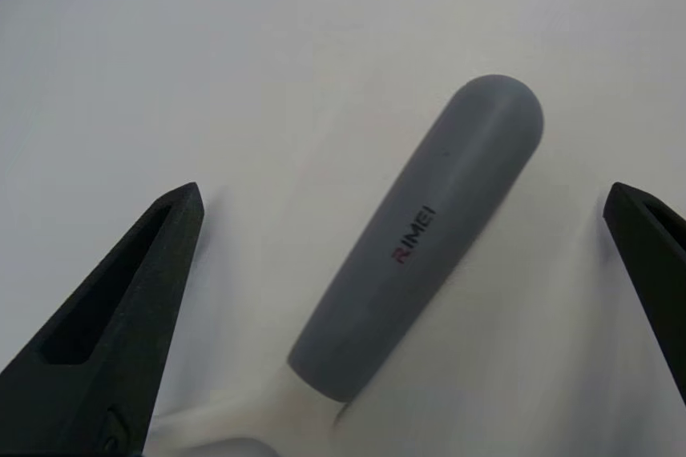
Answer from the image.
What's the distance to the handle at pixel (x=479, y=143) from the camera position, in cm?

12.0cm

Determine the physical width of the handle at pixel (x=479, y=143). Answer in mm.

23mm

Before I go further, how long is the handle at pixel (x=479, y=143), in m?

0.088m

